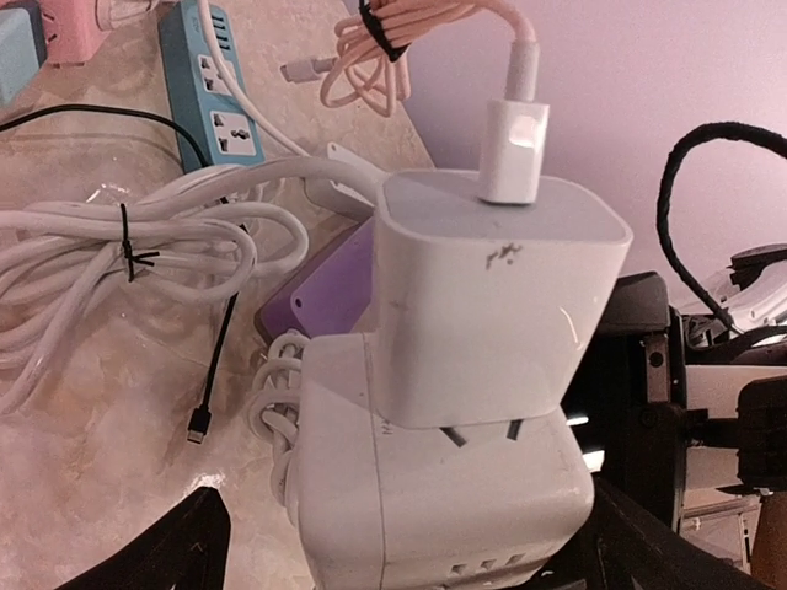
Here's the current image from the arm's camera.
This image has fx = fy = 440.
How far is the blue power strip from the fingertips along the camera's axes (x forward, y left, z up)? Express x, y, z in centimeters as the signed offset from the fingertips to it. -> (15.5, 12.7, 17.7)
